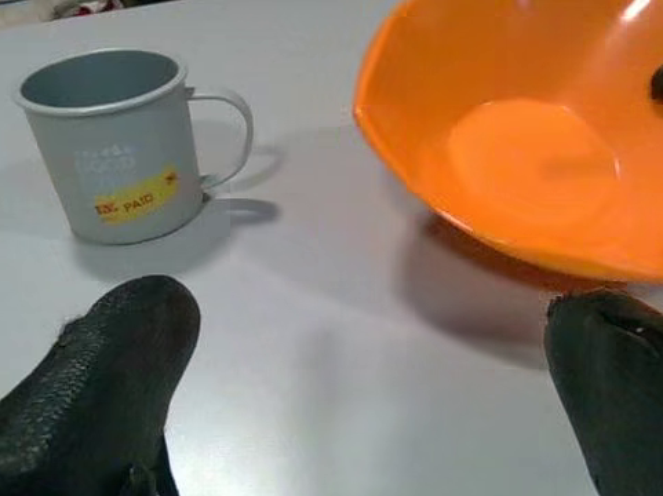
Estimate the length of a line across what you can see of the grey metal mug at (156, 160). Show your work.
Physical size ≈ 9.9 cm
Opposite edges: (108, 50), (184, 223)
Apparent size = sqrt((184 - 108)^2 + (223 - 50)^2) = 189 px
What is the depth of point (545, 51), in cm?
32.4
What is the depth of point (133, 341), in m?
0.076
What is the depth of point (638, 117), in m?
0.305
